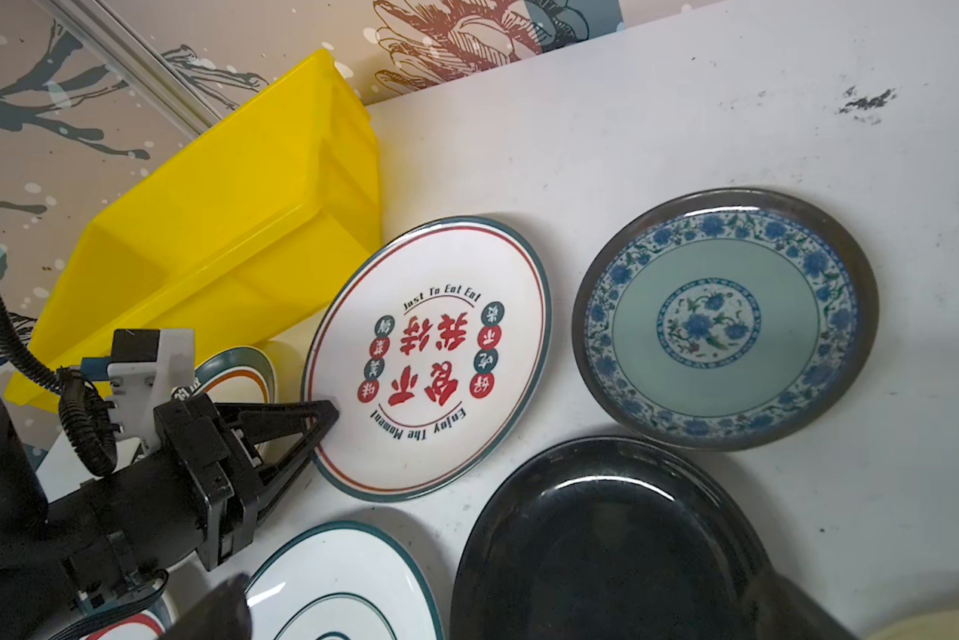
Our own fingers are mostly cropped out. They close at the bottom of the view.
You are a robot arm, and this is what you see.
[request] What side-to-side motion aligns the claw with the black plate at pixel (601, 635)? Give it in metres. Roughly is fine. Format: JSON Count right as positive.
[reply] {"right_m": 0.04}
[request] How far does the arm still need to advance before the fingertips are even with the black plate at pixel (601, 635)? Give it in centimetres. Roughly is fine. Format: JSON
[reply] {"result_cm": 8}
